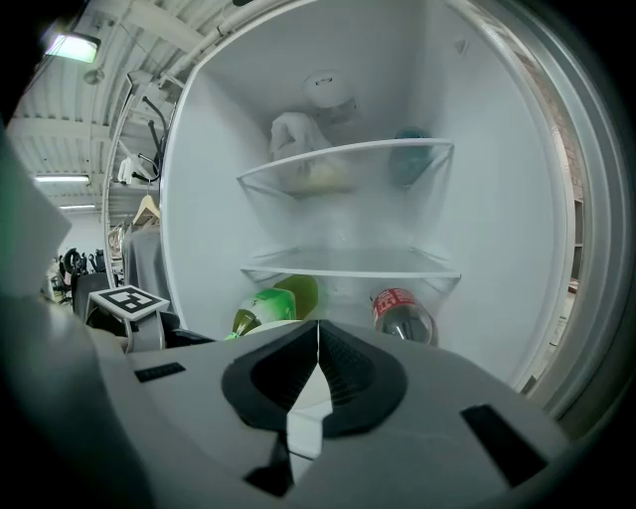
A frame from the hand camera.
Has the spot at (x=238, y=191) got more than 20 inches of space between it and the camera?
No.
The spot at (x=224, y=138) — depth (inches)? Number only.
9.3
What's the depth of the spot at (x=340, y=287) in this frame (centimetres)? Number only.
52.7
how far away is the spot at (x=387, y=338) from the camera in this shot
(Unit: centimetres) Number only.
7.8
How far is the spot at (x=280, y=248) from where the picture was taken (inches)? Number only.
17.8
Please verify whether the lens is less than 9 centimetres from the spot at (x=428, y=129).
No.
